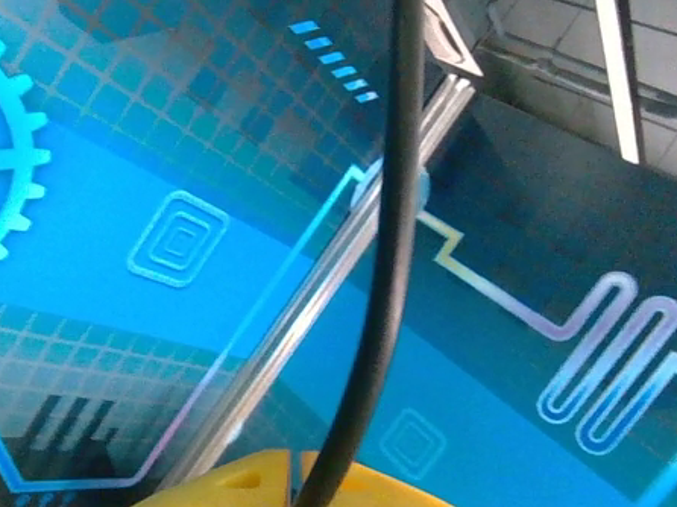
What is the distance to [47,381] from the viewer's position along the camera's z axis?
2.182 feet

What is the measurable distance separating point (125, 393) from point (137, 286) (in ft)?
0.581

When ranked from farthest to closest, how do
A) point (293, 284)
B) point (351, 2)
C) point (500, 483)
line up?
point (293, 284), point (500, 483), point (351, 2)

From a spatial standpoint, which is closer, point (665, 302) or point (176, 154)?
point (176, 154)

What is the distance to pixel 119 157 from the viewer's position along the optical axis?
0.583m

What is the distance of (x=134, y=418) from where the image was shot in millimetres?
807

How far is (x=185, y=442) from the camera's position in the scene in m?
0.923

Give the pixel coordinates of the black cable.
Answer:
[386, 286]

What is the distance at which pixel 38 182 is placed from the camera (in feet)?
1.758

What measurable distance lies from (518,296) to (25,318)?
0.595 meters

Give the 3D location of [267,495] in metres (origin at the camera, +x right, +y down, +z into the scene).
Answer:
(-0.009, 0.031, 0.073)

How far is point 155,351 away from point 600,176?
615 millimetres

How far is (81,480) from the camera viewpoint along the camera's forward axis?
2.615 feet

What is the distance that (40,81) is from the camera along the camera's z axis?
0.491 m

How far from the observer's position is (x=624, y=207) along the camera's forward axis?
2.468 feet

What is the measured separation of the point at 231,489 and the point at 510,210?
2.579ft

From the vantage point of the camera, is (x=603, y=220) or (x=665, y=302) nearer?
(x=665, y=302)

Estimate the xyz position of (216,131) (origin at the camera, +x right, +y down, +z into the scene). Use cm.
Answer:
(-13.7, -13.6, 65.3)
